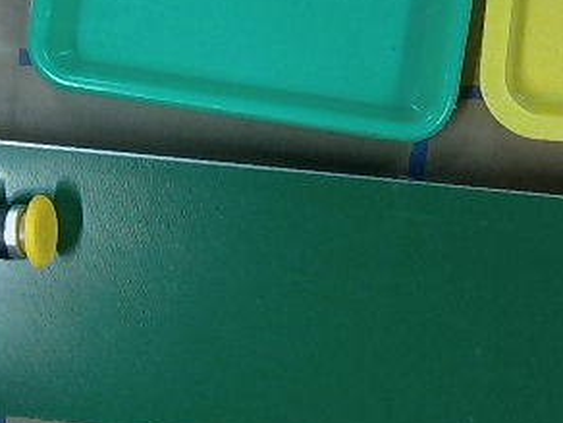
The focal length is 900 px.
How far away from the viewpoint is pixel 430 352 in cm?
48.2

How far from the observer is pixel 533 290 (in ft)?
1.574

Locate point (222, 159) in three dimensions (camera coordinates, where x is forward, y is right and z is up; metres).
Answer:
(0.549, -0.036, 0.032)

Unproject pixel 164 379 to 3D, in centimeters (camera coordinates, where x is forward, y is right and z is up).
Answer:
(48.5, -6.3, -9.1)

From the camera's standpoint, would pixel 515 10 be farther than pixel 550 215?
Yes

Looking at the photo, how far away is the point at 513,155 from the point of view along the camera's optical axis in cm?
54.6

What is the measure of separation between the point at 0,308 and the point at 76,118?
0.426 feet

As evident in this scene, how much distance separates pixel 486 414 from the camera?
0.483 meters

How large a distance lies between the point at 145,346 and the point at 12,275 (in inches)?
3.23

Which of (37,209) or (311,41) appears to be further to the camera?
(311,41)

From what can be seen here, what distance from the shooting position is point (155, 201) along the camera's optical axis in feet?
1.577

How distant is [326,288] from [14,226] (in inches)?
6.62

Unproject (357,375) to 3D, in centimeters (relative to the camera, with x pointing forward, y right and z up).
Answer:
(48.3, 4.1, -8.8)

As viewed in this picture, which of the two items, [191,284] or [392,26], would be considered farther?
[392,26]

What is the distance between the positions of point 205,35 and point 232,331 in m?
0.182

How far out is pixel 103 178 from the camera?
48.1 cm

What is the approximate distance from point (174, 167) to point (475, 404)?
0.672 feet

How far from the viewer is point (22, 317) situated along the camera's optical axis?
1.592ft

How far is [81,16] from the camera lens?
542 millimetres

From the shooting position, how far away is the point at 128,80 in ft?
1.760

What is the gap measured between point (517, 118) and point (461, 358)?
141 millimetres
